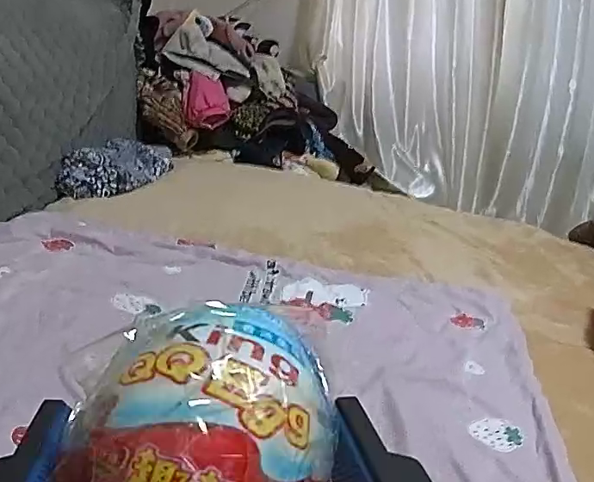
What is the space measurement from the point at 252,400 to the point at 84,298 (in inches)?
28.31

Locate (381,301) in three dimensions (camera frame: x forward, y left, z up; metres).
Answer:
(0.907, -0.148, -0.103)

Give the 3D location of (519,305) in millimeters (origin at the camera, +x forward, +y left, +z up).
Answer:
(1017, -462, -123)

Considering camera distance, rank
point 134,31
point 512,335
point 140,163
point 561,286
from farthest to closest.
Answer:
1. point 134,31
2. point 140,163
3. point 561,286
4. point 512,335

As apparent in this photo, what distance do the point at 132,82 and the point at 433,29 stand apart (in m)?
1.507

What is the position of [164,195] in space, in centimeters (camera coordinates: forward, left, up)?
(133.1, 33.8, 11.8)

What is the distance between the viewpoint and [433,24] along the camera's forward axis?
7.902ft

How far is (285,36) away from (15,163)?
73.09 inches

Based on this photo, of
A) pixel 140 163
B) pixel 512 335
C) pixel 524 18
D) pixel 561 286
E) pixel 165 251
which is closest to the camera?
pixel 512 335

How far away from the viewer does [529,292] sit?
110.0 cm

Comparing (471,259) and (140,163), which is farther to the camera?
(140,163)

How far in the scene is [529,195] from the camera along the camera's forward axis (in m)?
2.662

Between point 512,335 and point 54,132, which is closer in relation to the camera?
point 512,335

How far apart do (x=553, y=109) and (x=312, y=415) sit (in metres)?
2.874

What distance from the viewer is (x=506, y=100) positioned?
8.218 feet

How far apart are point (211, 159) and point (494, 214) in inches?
63.76

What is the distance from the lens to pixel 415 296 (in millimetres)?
958

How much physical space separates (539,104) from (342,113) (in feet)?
3.484

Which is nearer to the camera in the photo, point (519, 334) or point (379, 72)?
point (519, 334)

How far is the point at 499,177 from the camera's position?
2.633 meters

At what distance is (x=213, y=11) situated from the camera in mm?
2581

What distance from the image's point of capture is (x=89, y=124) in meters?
1.424

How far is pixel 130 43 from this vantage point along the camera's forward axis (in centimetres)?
163.8
